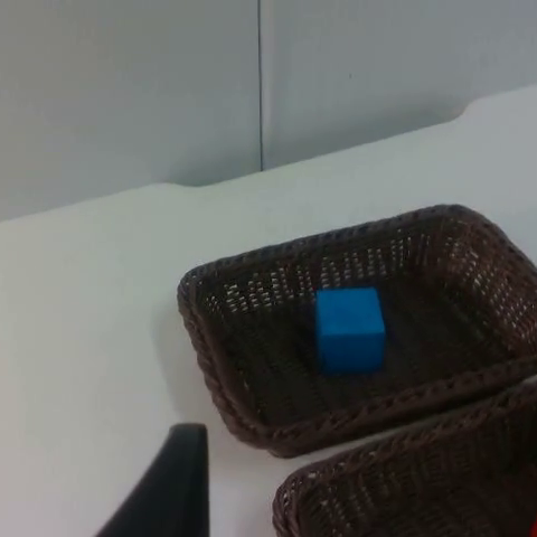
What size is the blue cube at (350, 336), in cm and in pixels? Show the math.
True size ≈ 6.9 cm
Edge pixels: (348, 289), (352, 372)
Size in pixels = √((352 - 348)² + (372 - 289)²) = 83 px
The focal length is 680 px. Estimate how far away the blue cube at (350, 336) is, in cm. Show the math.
Distance from the camera = focal length × true size / size in pixels = 680 × 6.9 / 83 = 56.5 cm
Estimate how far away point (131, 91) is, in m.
0.71
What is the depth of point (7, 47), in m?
0.64
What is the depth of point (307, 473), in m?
0.46
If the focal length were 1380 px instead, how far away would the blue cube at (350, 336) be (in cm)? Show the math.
Distance from the camera = focal length × true size / size in pixels = 1380 × 6.9 / 83 = 114.7 cm
